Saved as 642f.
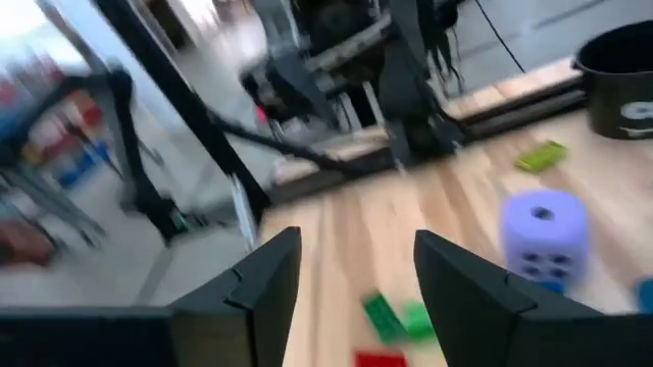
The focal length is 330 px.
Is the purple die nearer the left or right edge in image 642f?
right
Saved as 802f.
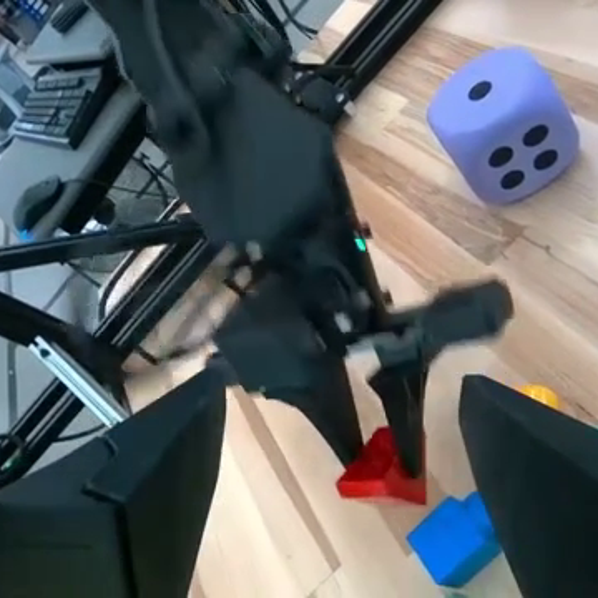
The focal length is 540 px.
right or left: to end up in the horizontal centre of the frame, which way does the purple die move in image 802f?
left
